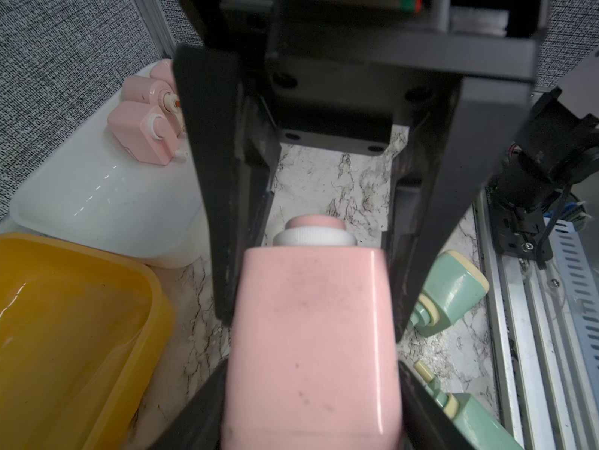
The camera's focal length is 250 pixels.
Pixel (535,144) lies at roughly 286 mm from the camera.
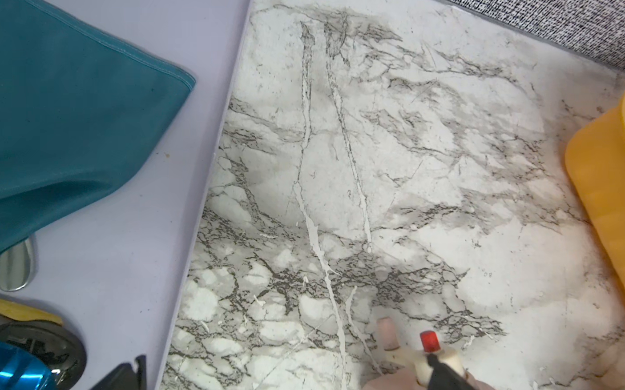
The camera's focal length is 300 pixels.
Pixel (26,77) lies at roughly 192 mm from the camera.
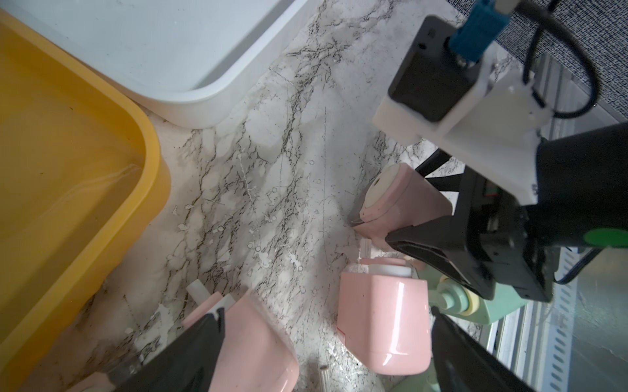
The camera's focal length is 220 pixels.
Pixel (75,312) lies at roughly 151 mm from the camera.
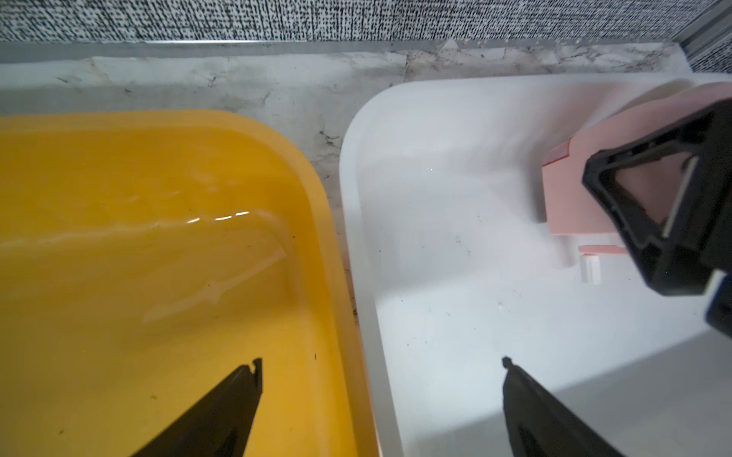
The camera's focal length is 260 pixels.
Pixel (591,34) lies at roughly 270 mm from the camera.
